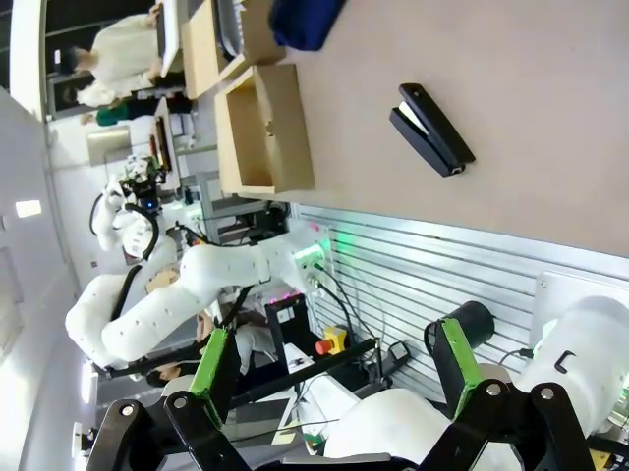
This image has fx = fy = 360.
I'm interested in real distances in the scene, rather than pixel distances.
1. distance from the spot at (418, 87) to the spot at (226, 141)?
roughly 22in
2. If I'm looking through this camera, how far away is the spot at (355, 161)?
roughly 22in
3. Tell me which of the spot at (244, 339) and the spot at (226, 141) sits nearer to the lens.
the spot at (226, 141)
